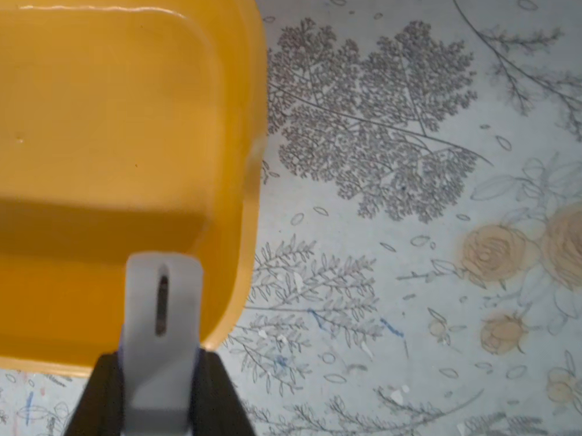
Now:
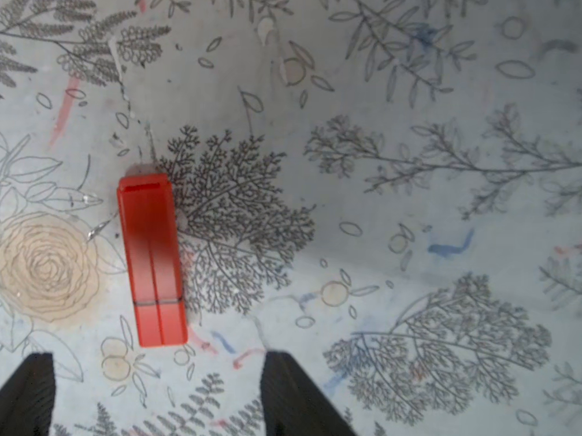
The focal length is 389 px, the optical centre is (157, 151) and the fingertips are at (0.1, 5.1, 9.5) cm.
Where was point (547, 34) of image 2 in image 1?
[348, 361]
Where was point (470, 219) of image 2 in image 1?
out of view
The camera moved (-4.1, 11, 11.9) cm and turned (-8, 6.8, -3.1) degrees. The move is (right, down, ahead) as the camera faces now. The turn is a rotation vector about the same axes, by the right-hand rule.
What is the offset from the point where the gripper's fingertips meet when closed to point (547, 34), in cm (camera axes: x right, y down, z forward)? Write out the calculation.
Same point in image 1: (348, 361)
Lens distortion: small
With the camera's turn undone = (348, 361) rotated by (8, -6.8, 3.1) degrees = (275, 295)
Parallax in x = 275 - 547 = -272 px
Pixels from centre = 275 - 157 = 118 px
Depth = (focal length * move right - pixels from centre * move ahead) / parallax = (389 * (-4.1) - 118 * 11.9) / (-272) = (-1594.9 - 1404.2) / (-272) = -2999.1 / (-272) = 11.0 cm
Right of the camera ≈ 11.1 cm
Down from the camera ≈ -3.1 cm
From the fingertips = (right, down, depth) - fingertips = (11.1, -3.1, 11.0) - (0.1, 5.1, 9.5) = (11.0, -8.2, 1.5) cm
Between the fingers? no
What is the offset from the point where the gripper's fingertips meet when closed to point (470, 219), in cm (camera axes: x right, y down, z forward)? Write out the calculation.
Same point in image 1: out of view, so can't triangulate
Depth by eye ≈ 12.5 cm
Right of the camera ≈ 10.1 cm
Down from the camera ≈ 2.0 cm
From the fingertips = (right, down, depth) - fingertips = (10.1, 2.0, 12.5) - (0.1, 5.1, 9.5) = (10.0, -3.1, 3.0) cm
Between the fingers? no
